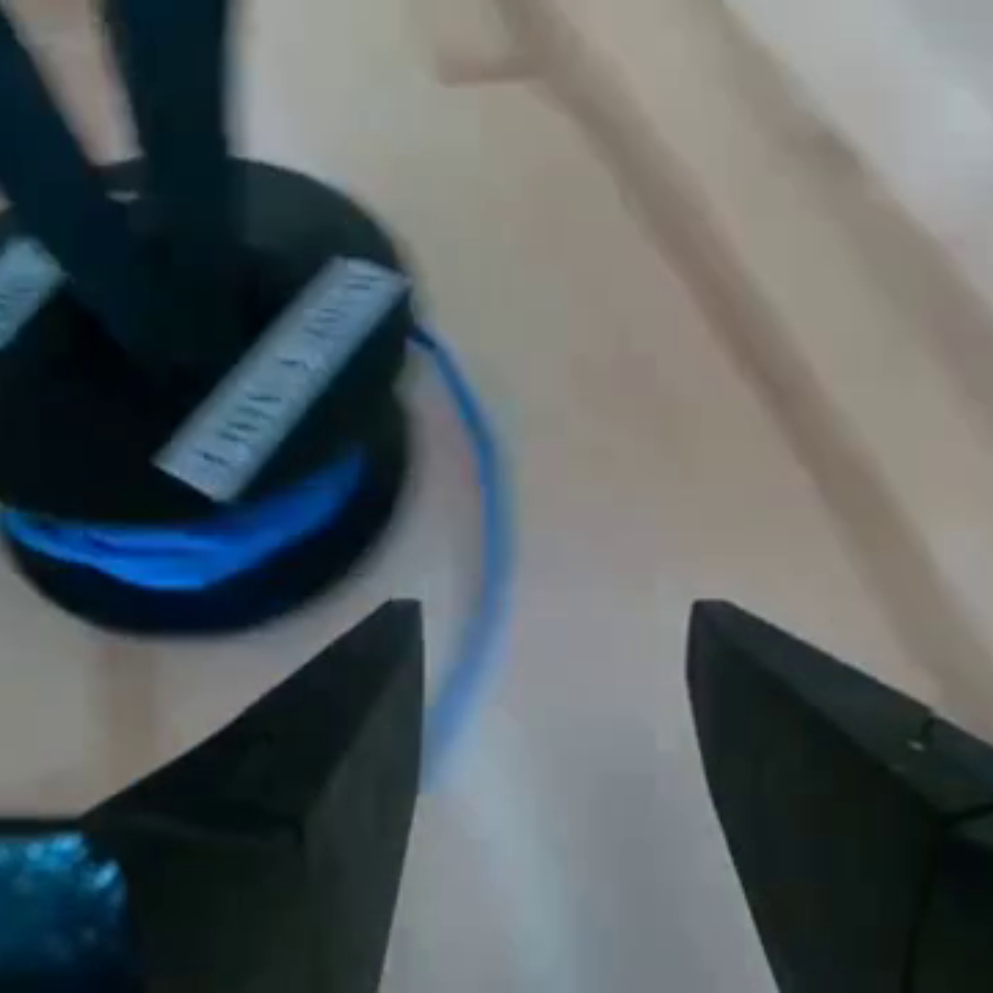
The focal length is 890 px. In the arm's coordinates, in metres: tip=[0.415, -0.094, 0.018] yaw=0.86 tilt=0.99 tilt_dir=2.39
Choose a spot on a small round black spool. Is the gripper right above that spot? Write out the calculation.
Small round black spool: pixel (48, 423)
Spot straight below the gripper: (539, 726)
Gap right in the picture: about -0.068 m
Gap up in the picture: about 0.028 m
Picture right, in the arm's axes = (cos(yaw), sin(yaw)) = (cos(0.86), sin(0.86)) = (0.652, 0.758)
Picture up, in the arm's axes = (-sin(yaw), cos(yaw)) = (-0.758, 0.652)
Move = gap right * picture right + gap up * picture up = -0.068 * (0.652, 0.758) + 0.028 * (-0.758, 0.652) = (-0.066, -0.033) m
New position = tip + move = (0.415, -0.094) + (-0.066, -0.033) = (0.349, -0.127) m
Length of the move = sqrt((-0.066)^2 + (-0.033)^2) = 0.074 m
Lined up (within 0.02 m)? 0.074 >= 0.02, so no
